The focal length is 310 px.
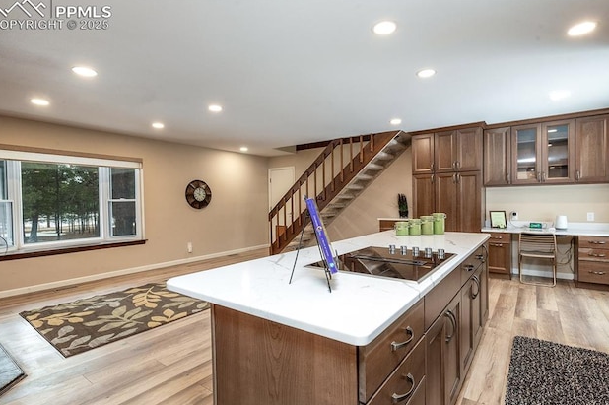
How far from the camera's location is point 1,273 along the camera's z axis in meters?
4.02

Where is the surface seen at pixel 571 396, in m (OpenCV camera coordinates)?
(1.64, 1.20, 1.93)

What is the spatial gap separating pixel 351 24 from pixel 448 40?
77 cm

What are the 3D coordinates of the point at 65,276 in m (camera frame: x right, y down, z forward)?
(-3.47, 1.07, 4.55)

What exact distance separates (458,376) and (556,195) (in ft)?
13.5

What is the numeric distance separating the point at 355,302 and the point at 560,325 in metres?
3.05

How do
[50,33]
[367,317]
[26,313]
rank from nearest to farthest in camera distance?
[367,317] < [50,33] < [26,313]

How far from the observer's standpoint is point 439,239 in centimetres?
264

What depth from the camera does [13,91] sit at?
315cm

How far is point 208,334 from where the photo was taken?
2.89 metres

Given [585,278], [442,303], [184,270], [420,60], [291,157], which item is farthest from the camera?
[291,157]

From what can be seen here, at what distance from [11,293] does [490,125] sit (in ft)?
23.5

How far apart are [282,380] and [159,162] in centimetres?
542

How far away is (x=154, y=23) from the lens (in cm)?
202

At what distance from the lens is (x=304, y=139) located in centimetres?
591

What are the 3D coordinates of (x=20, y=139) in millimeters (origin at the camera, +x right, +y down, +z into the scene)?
(-3747, -830, 4139)

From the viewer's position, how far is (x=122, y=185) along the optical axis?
5297 mm

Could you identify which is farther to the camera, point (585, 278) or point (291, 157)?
point (291, 157)

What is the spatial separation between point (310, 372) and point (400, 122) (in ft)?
14.2

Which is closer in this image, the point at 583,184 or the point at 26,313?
the point at 26,313

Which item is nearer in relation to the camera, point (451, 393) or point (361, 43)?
point (451, 393)

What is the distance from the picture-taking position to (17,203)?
4.16 m

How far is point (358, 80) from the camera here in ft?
9.97
